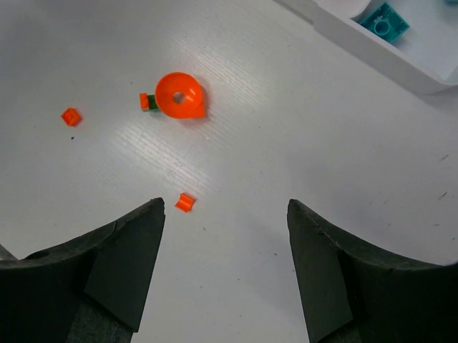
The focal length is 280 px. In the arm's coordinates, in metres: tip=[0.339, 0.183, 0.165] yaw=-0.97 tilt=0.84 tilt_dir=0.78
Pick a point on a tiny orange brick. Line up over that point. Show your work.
Tiny orange brick: at (72, 117)
Where the gripper would land: (259, 180)
Offset right in the picture ≈ -0.219 m
Offset up in the picture ≈ 0.069 m
Picture right, in the arm's axes = (cos(yaw), sin(yaw)) = (cos(-0.97), sin(-0.97)) = (0.565, -0.825)
Picture up, in the arm's axes = (-sin(yaw), cos(yaw)) = (0.825, 0.565)
Move = offset right * picture right + offset up * picture up = -0.219 * (0.565, -0.825) + 0.069 * (0.825, 0.565) = (-0.067, 0.220) m
Goal = tip + move = (0.339, 0.183) + (-0.067, 0.220) = (0.272, 0.403) m
Distance to move = sqrt((-0.067)^2 + 0.220^2) = 0.230 m
Lined up before the move (within 0.02 m)? 0.230 >= 0.02, so no
